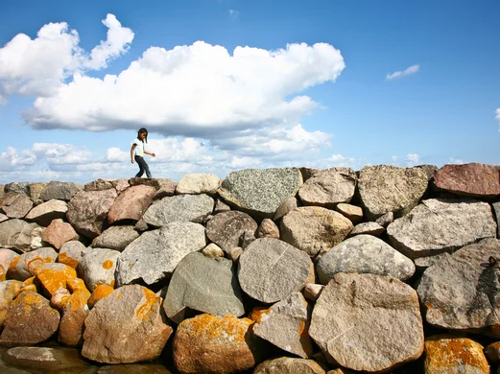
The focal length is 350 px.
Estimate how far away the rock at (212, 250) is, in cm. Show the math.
Opposite edges: (201, 251), (223, 251)
Actual span ≈ 37.8 cm
Span in pixels = 223 - 201 = 22 px
Depth = focal length * actual span / span in pixels = 350 * 37.8 / 22 = 601.4 cm
